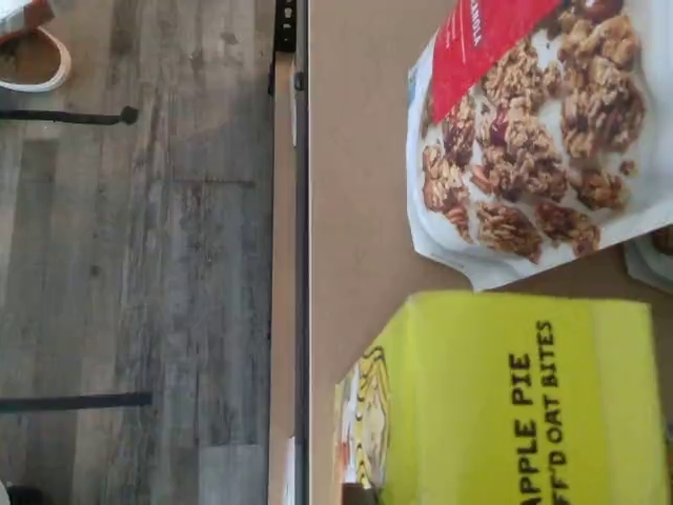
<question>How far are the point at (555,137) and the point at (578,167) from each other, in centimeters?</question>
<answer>1.2 centimeters</answer>
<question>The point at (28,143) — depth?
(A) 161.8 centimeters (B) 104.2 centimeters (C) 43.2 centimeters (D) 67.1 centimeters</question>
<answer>B</answer>
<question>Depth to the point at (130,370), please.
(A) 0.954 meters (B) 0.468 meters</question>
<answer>A</answer>
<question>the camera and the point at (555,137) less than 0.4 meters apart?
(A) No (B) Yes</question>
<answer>B</answer>
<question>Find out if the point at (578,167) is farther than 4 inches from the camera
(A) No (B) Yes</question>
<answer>B</answer>
